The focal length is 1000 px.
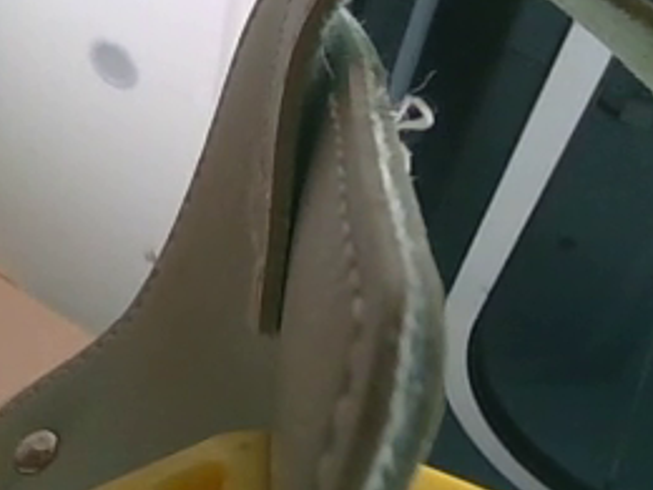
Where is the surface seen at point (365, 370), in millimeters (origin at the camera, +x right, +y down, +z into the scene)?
(2, 8, 66)

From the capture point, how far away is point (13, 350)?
0.959 m

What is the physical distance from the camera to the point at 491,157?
2533mm

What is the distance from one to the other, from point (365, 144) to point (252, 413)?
25 mm

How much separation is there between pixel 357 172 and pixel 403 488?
0.026 m

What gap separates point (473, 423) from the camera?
2665 mm

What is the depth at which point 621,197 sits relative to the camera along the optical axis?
283.9 cm

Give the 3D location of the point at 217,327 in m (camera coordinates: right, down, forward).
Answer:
(-0.010, 0.008, 0.095)

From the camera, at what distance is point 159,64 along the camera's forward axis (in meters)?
2.377

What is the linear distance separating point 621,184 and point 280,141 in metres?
2.843

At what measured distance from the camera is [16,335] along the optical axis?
0.969m

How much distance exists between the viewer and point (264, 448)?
9.0cm

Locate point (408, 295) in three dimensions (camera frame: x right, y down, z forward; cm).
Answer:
(0.5, 0.3, 6.8)

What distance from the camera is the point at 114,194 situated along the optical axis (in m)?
2.853

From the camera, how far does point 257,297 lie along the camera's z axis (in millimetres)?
92

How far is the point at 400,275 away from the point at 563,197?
9.644 ft

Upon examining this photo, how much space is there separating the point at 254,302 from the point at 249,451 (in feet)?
0.043
